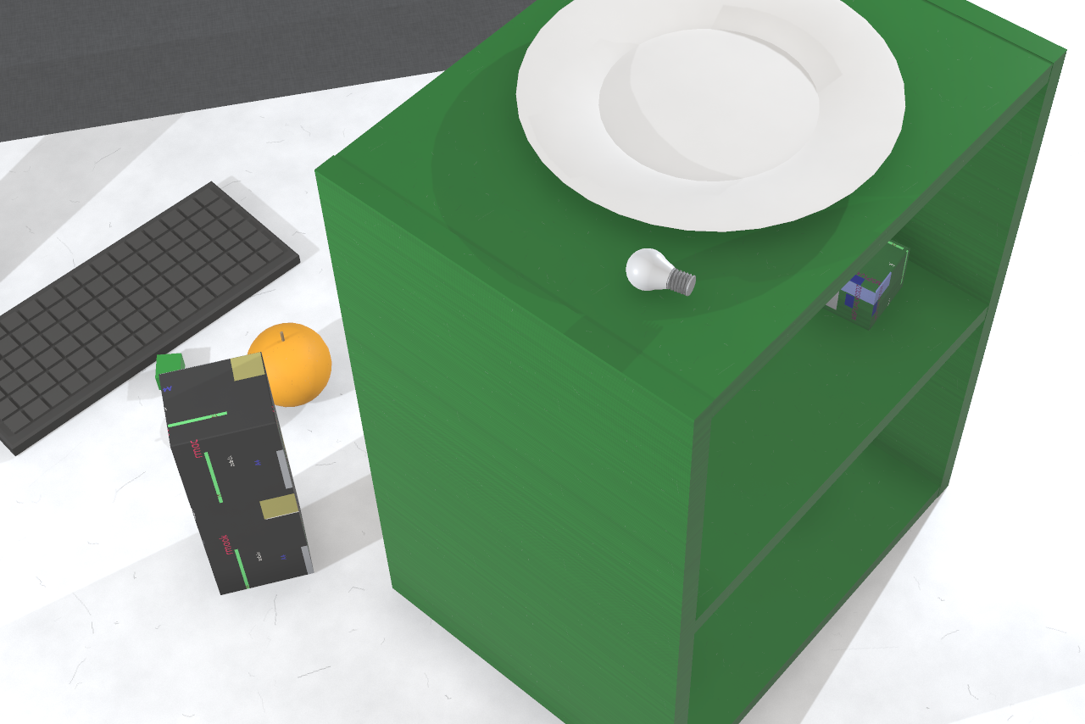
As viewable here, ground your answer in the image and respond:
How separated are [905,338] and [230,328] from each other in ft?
2.022

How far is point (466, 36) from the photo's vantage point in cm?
267.6

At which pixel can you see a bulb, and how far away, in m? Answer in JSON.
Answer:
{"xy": [657, 273], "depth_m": 0.913}

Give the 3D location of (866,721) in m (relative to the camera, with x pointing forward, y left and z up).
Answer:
(1.272, -0.236, -0.262)

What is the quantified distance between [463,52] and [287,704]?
5.064ft

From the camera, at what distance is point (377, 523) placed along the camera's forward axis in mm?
1390

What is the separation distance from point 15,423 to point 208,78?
1.288m

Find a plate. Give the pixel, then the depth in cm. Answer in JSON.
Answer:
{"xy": [711, 107], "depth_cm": 100.9}

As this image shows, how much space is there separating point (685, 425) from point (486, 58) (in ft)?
0.945

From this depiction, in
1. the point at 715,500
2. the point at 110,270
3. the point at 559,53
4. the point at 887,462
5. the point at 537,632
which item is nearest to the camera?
the point at 559,53

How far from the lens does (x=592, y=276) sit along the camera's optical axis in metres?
0.936

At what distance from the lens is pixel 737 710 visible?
1263 mm

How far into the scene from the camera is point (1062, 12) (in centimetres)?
174.2

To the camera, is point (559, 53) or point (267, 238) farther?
point (267, 238)

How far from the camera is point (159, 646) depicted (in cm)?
132.7

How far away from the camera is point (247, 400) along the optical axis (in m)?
1.219

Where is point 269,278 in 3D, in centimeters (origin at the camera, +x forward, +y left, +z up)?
(154.3, 24.1, 7.4)

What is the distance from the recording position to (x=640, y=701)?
1153 mm

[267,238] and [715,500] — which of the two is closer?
[715,500]
